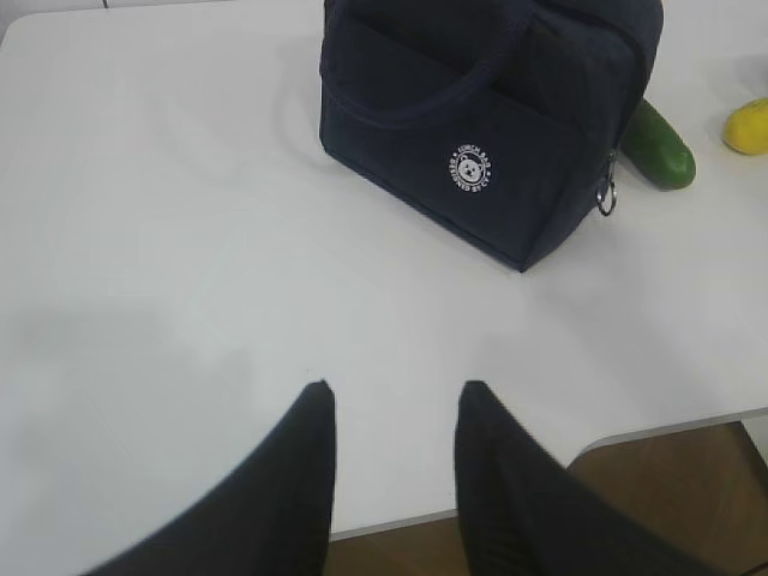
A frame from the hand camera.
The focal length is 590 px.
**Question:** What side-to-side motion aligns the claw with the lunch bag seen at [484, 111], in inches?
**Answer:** Right: 2.3 inches

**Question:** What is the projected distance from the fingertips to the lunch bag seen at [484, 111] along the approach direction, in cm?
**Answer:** 28.6 centimetres

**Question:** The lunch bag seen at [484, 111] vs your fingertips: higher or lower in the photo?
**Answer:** Higher

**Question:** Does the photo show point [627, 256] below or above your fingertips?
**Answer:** Above

